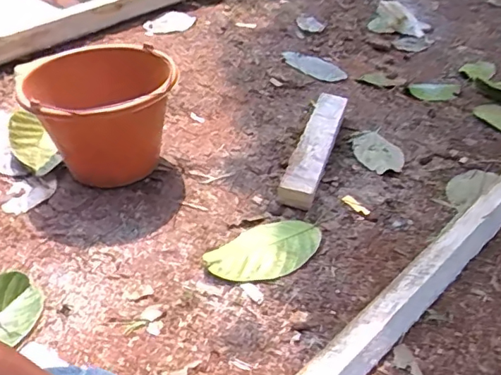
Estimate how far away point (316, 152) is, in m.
0.93
